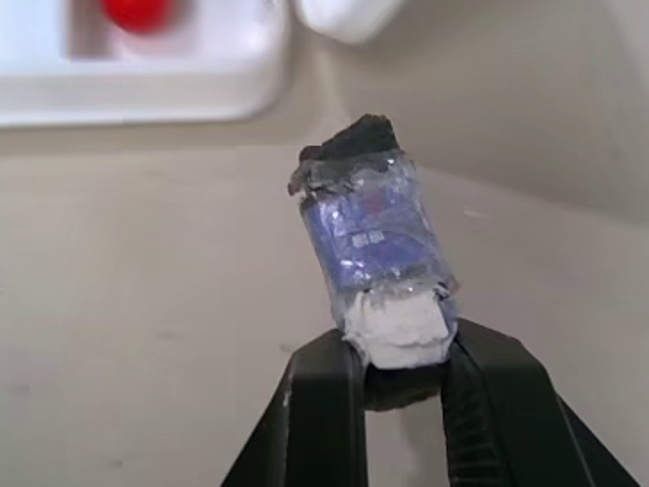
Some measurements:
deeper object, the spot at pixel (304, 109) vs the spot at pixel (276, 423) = spot at pixel (304, 109)
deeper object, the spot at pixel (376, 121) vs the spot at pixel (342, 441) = spot at pixel (376, 121)
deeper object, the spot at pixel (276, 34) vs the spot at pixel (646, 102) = spot at pixel (646, 102)
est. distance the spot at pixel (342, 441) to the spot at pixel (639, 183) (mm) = 135
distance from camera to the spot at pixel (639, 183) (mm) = 173
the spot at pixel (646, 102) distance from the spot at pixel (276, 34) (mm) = 103
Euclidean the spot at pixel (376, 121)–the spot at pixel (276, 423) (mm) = 55
